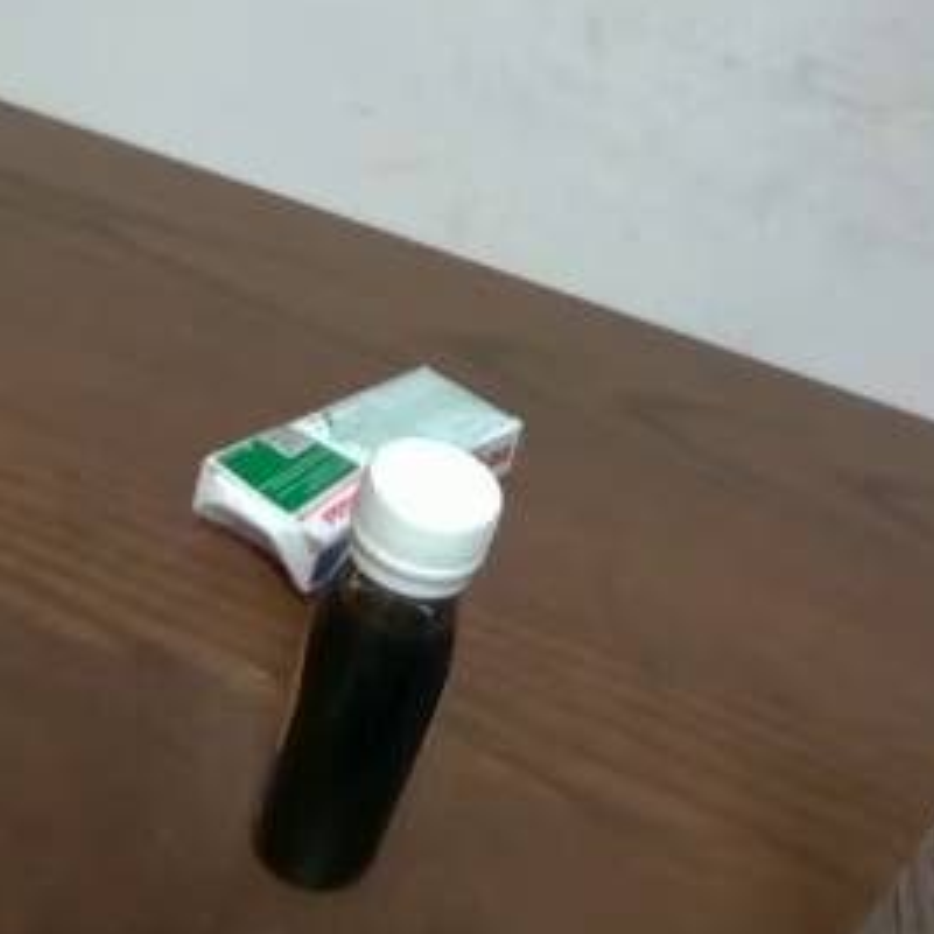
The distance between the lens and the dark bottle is 9 inches.
